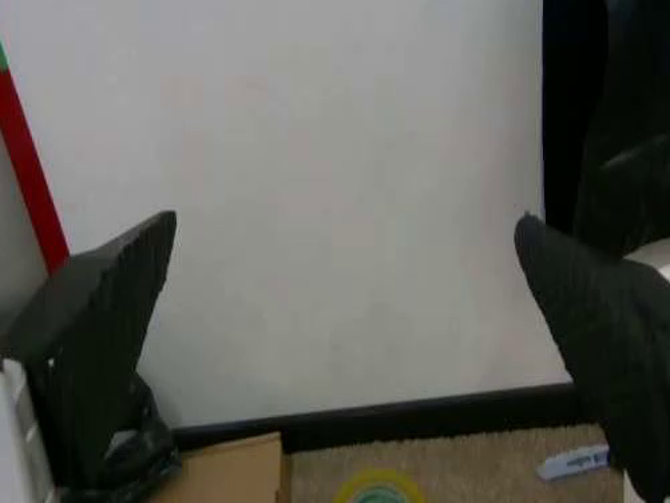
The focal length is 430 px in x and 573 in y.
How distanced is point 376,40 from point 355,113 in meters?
0.065

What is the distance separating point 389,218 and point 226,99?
0.229m

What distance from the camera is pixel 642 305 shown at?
0.288ft

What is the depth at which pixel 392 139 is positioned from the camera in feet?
1.709

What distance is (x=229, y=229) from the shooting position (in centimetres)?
56.3

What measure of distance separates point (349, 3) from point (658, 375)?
0.453m

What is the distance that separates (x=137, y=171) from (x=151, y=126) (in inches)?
2.04

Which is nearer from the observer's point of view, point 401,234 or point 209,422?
point 401,234

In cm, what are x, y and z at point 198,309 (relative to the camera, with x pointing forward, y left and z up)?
(60.5, 19.3, -6.2)

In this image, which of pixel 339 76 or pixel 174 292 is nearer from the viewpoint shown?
pixel 339 76

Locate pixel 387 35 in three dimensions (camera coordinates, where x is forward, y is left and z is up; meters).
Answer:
(0.483, -0.058, 0.181)

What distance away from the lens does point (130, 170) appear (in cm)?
54.0

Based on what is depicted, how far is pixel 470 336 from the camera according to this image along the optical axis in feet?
1.995

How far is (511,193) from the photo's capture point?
0.539 m

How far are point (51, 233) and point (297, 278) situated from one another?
0.431 meters

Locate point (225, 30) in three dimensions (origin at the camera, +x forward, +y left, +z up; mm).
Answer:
(483, 126, 190)

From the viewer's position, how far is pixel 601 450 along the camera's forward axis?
0.602 m

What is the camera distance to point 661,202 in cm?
51.4

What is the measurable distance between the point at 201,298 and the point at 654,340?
0.574 metres

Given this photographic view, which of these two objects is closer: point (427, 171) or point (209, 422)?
point (427, 171)

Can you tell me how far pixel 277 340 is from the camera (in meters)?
0.619
